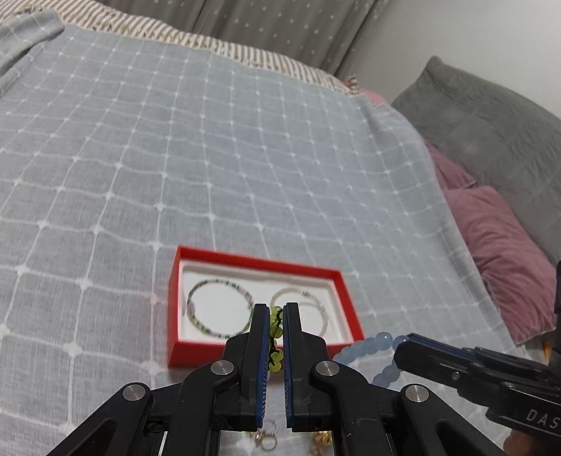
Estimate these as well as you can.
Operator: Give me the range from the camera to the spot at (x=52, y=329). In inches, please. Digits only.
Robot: 6.7
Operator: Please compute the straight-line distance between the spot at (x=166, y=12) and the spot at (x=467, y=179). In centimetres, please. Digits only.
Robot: 226.5
